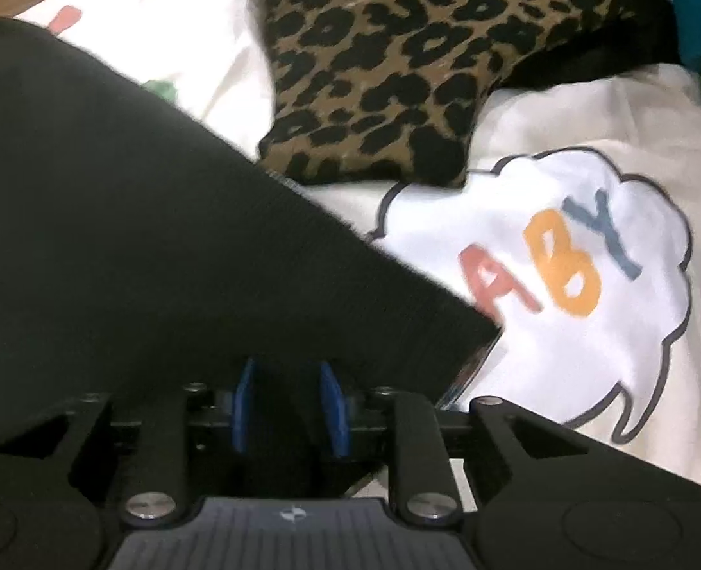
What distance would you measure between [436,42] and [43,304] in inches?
8.78

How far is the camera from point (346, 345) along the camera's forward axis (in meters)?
0.167

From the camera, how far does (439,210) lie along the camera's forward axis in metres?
0.199

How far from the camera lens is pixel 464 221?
0.198 meters

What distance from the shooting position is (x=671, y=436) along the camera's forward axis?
0.462ft

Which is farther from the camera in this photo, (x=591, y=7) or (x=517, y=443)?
(x=591, y=7)

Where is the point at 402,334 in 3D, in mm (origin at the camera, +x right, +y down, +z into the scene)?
(19, 18, 170)

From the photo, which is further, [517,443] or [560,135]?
[560,135]

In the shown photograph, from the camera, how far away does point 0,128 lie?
0.754ft

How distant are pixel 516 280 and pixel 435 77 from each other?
9.7 cm

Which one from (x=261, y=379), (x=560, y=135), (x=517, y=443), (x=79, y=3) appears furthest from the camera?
(x=79, y=3)

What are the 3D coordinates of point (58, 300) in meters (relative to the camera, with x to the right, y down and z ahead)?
(-0.130, 0.009, 0.181)

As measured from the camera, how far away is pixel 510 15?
0.196m

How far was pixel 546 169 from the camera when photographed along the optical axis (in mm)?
207

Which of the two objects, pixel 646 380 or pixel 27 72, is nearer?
pixel 646 380

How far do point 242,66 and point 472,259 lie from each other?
0.168 meters

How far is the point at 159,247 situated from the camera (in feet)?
0.619

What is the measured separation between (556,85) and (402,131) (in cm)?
10.1

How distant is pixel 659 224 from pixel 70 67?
35.7 cm

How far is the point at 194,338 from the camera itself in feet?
0.542

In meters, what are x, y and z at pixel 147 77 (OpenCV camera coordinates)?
(-0.126, -0.130, 0.255)

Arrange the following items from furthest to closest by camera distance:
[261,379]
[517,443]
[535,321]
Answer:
[535,321] → [261,379] → [517,443]

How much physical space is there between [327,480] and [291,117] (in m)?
0.165
